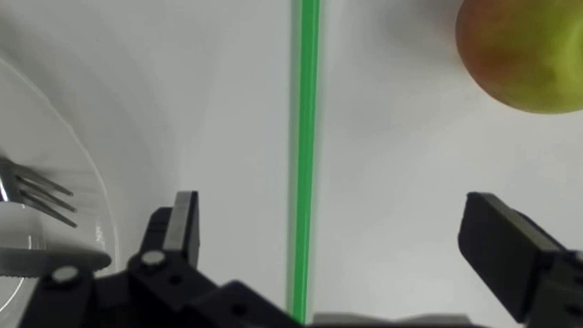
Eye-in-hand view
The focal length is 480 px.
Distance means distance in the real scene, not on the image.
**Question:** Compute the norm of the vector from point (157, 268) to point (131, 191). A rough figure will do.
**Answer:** Somewhere around 148 millimetres.

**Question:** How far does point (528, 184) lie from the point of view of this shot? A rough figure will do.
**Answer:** 291 millimetres.

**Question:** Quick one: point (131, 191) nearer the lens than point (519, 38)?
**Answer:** no

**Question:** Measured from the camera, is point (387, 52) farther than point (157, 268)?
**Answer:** yes

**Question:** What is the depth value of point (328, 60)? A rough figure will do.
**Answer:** I'd say 235 millimetres.

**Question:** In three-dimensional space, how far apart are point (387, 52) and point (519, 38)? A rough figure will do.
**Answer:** Roughly 63 millimetres.

